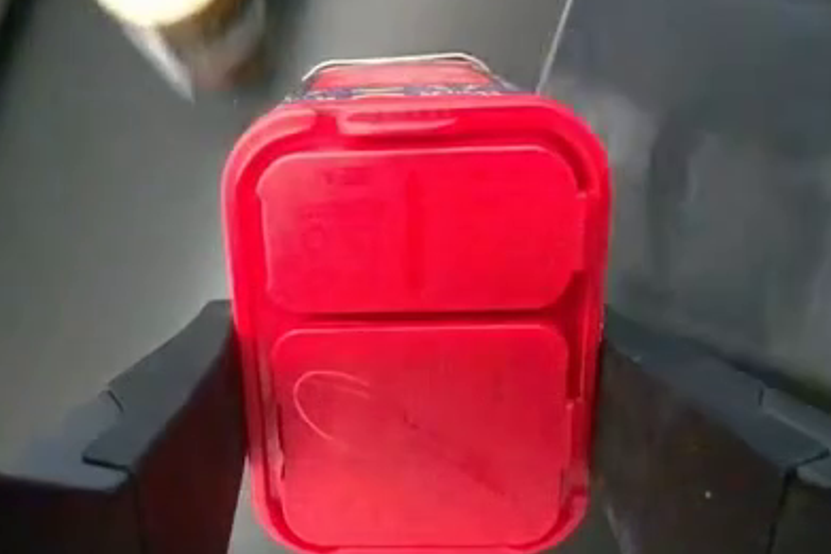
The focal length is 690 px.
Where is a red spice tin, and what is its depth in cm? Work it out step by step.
Location: (415, 349)
Edges: (232, 306), (602, 306)
Span in the image = 602 - 232 = 370 px
Real span ~ 4.6 cm
Distance from the camera = focal length * real span / span in the image = 690 * 4.6 / 370 = 8.6 cm
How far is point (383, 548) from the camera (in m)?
0.10
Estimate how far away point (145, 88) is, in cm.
35.7
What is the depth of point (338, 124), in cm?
8.0
